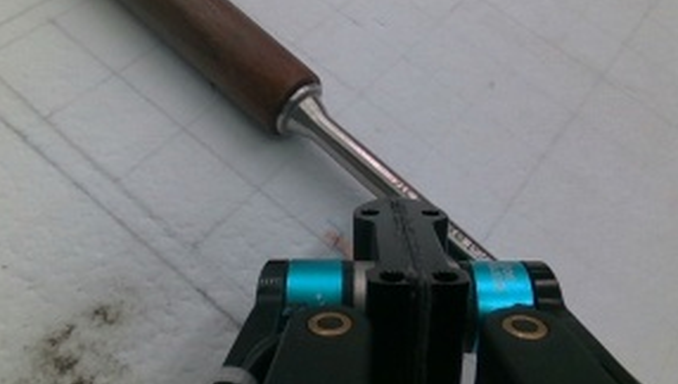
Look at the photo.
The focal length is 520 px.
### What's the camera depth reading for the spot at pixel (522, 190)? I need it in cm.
12.9 cm from the camera.

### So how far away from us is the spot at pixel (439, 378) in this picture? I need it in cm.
It's 7.3 cm away.

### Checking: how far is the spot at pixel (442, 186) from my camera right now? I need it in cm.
The spot at pixel (442, 186) sits about 12.6 cm away.

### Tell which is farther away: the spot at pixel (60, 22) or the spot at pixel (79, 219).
The spot at pixel (60, 22), I'd say.

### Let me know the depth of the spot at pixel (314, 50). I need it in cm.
I'd say 14.2 cm.

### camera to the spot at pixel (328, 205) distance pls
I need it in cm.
11.9 cm or so.

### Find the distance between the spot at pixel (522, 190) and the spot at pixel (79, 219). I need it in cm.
They're about 10.3 cm apart.

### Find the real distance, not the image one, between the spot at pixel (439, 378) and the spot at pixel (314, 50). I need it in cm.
Close to 9.7 cm.

